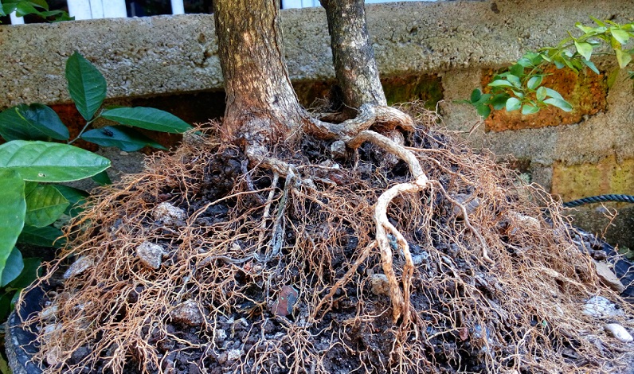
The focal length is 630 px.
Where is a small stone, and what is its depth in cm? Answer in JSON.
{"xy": [600, 308], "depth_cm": 55.9}
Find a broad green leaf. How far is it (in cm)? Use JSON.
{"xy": [147, 118], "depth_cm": 65.9}
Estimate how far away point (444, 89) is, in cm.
80.1
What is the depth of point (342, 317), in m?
0.488
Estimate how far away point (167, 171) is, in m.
0.588
